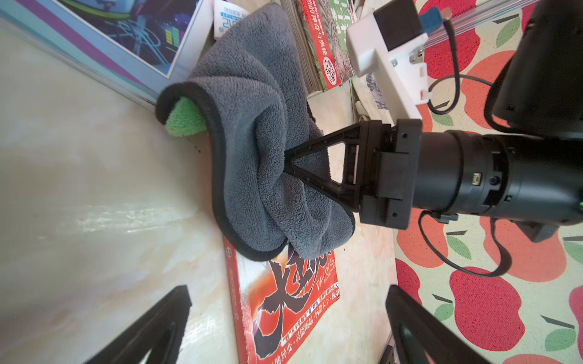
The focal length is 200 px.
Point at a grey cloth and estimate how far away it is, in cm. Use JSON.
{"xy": [243, 84], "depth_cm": 12.6}
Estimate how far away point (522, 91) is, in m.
0.12
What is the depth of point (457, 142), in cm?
13.4
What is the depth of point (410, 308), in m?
0.08
